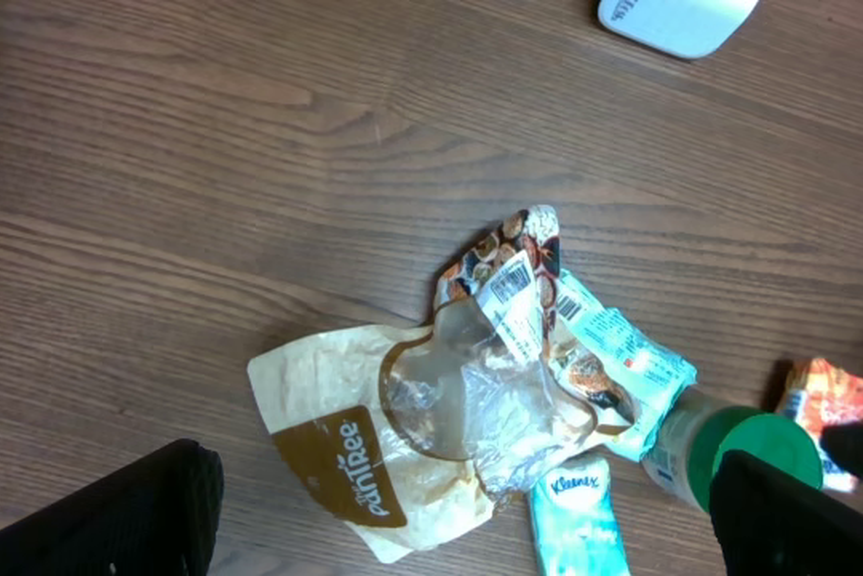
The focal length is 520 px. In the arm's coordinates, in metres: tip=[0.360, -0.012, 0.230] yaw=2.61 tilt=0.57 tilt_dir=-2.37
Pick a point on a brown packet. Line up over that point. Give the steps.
Brown packet: pixel (422, 418)
Going straight down, the gripper lands at: (402, 382)
Error right in the image ≈ 0.010 m
Error up in the image ≈ -0.019 m
Image right, in the arm's axes = (cos(yaw), sin(yaw)) = (cos(2.61), sin(2.61)) = (-0.862, 0.507)
Image up, in the arm's axes = (-sin(yaw), cos(yaw)) = (-0.507, -0.862)
Move = error right × image right + error up × image up = 0.010 × (-0.862, 0.507) + (-0.019) × (-0.507, -0.862) = (0.001, 0.021) m
Goal = tip + move = (0.360, -0.012) + (0.001, 0.021) = (0.361, 0.009) m
Length of the move = √(0.001² + 0.021²) = 0.021 m
Already lined up (within 0.02 m)? 0.021 ≥ 0.02, so no
